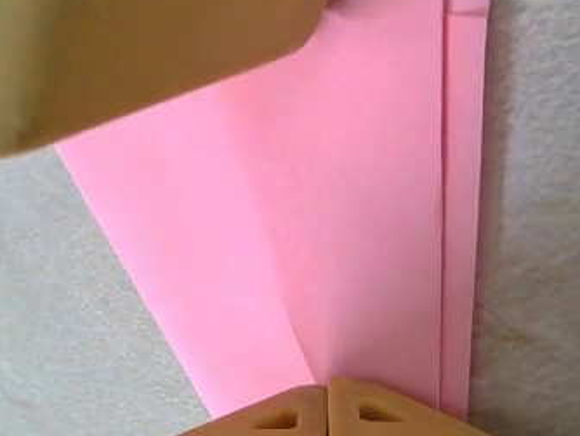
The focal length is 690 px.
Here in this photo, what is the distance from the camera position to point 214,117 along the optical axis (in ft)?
0.305

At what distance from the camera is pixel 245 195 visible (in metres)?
0.094

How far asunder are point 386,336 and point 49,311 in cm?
8.3

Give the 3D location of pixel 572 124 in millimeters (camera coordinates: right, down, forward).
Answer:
(27, -9, 65)

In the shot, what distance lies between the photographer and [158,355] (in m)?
0.122

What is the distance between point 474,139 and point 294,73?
0.024 meters

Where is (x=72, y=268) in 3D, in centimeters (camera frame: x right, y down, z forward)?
(-4.1, 0.9, 13.2)

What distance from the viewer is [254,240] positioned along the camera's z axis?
9.6 cm

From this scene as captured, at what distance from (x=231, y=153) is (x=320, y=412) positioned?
0.035 m

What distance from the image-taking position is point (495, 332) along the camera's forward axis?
0.253 feet

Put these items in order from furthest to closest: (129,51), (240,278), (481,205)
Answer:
1. (240,278)
2. (481,205)
3. (129,51)

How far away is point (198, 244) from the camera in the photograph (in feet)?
0.341

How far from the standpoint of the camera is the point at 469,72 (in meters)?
0.069

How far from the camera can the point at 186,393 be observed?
0.120 meters

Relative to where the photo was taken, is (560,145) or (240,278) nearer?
(560,145)

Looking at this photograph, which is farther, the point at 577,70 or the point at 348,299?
the point at 348,299

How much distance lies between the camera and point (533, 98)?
6.6cm

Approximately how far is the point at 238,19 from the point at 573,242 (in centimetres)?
4.0

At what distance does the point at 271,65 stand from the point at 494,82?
0.091 feet

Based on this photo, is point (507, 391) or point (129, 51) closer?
point (129, 51)

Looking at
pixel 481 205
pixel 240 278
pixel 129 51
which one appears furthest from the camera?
pixel 240 278

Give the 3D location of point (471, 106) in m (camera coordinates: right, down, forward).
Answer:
(0.019, -0.012, 0.070)

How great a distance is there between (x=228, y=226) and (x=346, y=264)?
21mm
